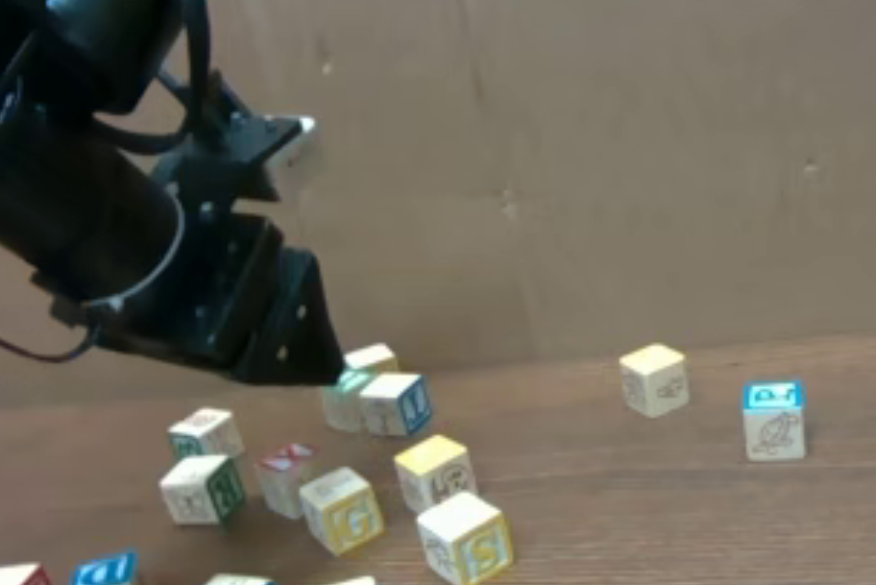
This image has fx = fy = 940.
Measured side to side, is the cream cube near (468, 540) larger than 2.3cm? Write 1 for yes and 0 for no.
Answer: 1
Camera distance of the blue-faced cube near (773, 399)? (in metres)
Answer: 0.480m
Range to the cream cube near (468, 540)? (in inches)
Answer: 16.7in
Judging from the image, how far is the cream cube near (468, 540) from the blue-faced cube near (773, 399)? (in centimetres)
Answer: 17.4cm
